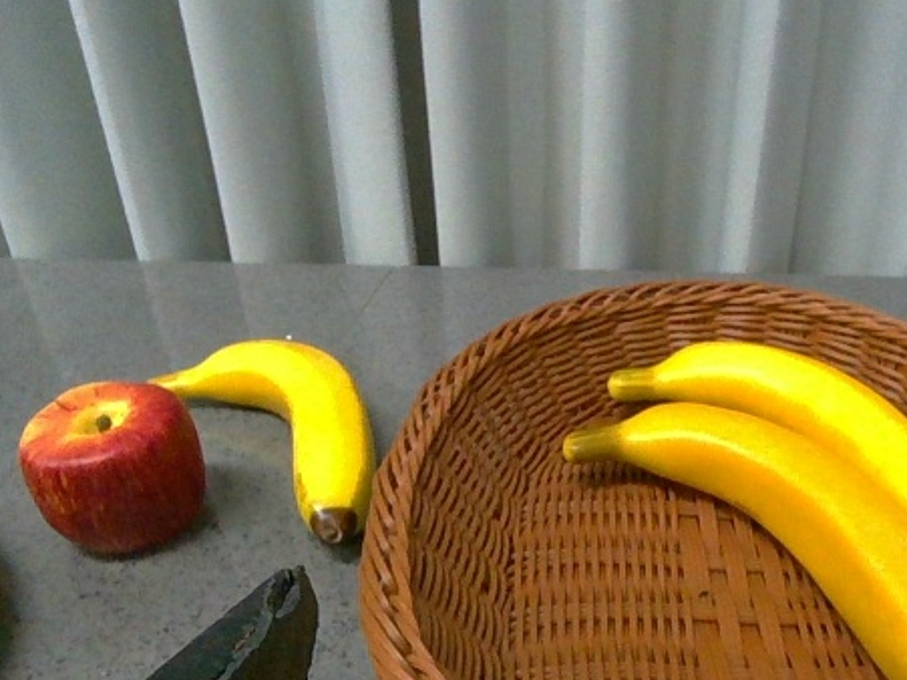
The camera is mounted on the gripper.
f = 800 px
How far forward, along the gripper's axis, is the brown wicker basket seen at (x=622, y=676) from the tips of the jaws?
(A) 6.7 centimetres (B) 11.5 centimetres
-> (B) 11.5 centimetres
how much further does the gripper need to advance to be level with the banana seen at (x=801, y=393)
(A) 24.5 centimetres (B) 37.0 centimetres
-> (A) 24.5 centimetres
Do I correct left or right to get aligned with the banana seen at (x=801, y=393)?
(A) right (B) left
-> (A) right
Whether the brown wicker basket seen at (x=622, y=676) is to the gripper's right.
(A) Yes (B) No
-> (A) Yes
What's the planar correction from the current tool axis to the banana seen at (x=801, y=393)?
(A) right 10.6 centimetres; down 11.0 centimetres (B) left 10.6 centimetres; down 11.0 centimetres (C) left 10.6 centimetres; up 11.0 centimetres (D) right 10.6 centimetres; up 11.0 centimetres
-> (A) right 10.6 centimetres; down 11.0 centimetres
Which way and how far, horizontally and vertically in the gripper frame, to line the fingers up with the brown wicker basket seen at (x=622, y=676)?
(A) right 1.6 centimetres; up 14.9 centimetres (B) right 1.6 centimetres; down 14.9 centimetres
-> (B) right 1.6 centimetres; down 14.9 centimetres
